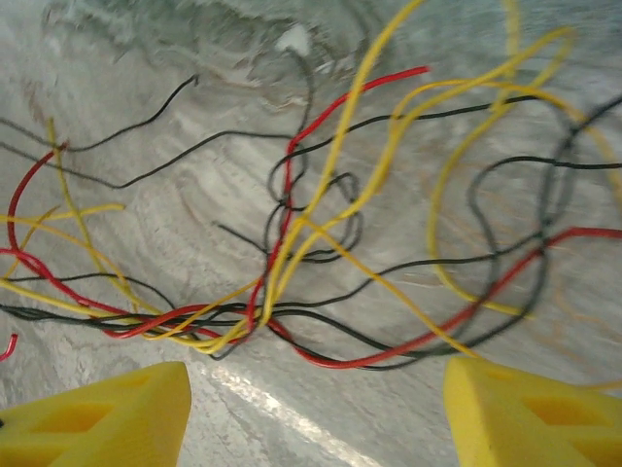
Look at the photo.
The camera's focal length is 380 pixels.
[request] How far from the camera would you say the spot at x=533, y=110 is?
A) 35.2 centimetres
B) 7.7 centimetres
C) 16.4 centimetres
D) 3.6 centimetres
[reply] C) 16.4 centimetres
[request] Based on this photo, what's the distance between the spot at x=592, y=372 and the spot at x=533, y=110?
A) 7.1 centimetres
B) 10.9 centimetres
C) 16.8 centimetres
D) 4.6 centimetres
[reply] B) 10.9 centimetres
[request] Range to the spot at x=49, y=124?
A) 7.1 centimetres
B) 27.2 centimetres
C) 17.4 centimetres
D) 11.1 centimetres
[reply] B) 27.2 centimetres
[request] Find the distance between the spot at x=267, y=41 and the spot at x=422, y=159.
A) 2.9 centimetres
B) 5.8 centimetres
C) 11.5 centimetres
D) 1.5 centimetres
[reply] C) 11.5 centimetres
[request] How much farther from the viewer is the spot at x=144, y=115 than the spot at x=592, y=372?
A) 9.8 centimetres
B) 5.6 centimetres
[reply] A) 9.8 centimetres
